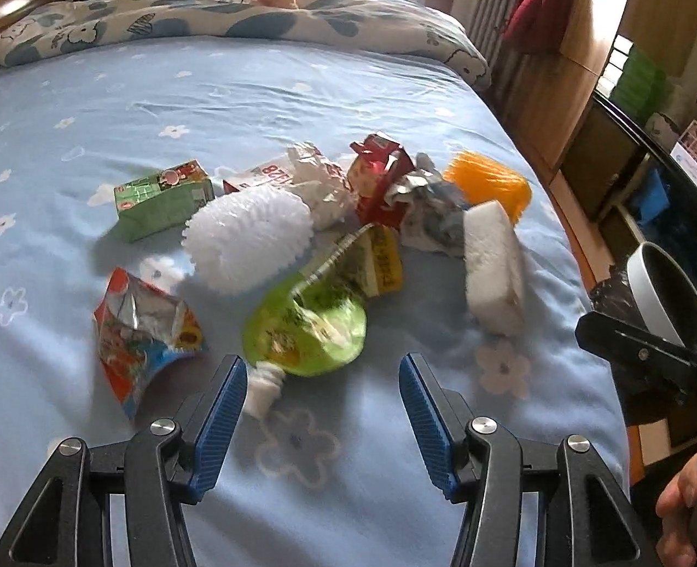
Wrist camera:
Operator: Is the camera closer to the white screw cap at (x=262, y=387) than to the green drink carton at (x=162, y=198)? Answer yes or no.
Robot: yes
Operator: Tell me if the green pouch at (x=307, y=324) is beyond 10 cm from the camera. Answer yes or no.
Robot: yes
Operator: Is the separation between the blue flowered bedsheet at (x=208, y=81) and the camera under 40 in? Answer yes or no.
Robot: yes
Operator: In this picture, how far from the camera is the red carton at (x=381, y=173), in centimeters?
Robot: approximately 23.5 cm
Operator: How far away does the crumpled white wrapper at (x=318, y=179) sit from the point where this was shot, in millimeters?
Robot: approximately 242 mm
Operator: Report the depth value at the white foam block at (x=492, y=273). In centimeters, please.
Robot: approximately 18.4 cm
